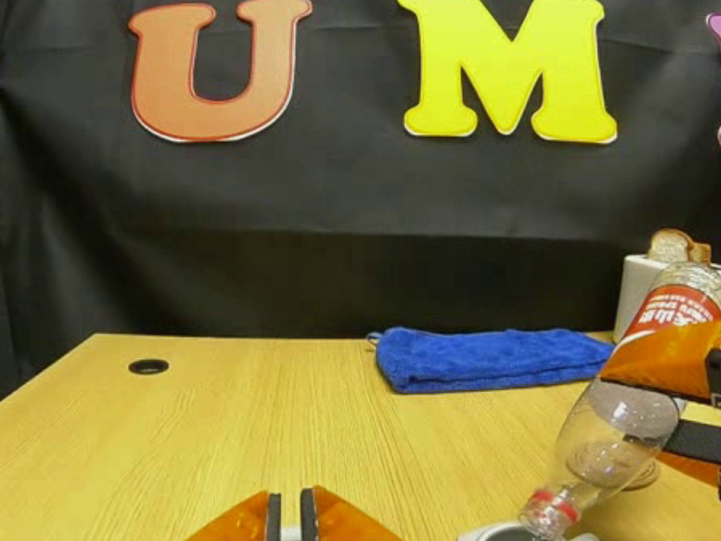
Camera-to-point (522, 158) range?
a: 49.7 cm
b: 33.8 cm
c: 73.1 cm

c

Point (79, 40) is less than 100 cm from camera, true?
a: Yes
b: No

a

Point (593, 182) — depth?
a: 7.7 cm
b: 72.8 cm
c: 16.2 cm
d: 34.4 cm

b

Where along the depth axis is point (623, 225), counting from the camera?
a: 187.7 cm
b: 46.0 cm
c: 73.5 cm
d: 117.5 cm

c

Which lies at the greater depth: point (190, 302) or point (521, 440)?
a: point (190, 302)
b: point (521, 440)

a

